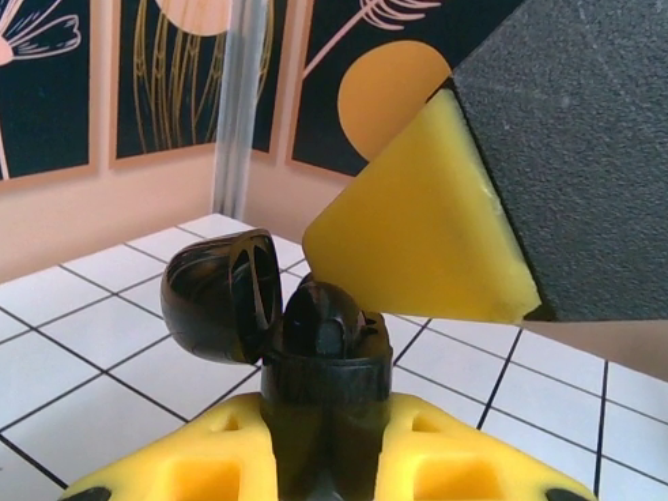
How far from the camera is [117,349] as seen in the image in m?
0.51

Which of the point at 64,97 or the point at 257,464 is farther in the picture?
the point at 64,97

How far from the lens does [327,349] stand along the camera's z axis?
0.08 meters

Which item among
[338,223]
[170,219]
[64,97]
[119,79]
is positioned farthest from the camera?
[170,219]

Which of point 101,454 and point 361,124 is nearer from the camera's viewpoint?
point 101,454

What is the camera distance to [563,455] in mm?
483

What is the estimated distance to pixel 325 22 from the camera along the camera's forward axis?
0.77m

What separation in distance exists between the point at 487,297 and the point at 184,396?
1.411 feet

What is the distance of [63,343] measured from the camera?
19.59 inches

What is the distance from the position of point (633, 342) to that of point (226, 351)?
0.75m

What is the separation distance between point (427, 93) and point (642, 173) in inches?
27.46

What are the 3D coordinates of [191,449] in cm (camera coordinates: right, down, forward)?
(-1.9, 2.6, 7.1)

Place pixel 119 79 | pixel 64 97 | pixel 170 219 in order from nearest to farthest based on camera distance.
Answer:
pixel 64 97 → pixel 119 79 → pixel 170 219

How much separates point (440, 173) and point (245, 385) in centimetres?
44.7

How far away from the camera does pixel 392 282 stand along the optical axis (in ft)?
0.29

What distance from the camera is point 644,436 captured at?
0.53 meters

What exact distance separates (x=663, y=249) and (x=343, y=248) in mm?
47

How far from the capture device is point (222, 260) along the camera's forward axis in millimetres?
80

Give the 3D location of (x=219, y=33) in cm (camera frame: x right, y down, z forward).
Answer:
(-17.0, -32.4, 78.4)

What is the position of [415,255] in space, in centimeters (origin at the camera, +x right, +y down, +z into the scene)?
(1.3, 0.1, 8.4)

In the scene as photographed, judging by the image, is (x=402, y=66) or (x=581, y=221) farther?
(x=402, y=66)

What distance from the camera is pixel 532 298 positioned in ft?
0.25

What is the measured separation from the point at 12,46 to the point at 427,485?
602 millimetres
